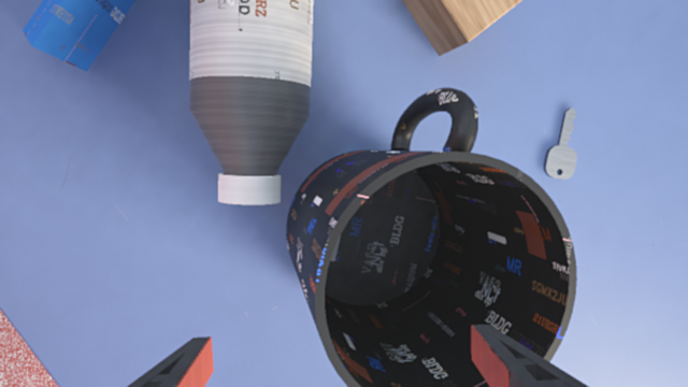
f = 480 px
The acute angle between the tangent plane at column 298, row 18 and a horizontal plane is 45°.
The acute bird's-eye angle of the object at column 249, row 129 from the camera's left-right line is 88°.
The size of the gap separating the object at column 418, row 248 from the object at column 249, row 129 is 0.3 inches.
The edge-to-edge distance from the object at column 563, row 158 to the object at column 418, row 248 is 2.8 inches.
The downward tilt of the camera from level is 78°.
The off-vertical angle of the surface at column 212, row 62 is 53°.
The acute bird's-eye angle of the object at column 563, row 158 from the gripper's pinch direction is 77°.
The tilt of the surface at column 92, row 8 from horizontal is 90°.
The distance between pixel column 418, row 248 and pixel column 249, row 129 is 4.9 inches.
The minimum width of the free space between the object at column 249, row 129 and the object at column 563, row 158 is 6.0 inches.
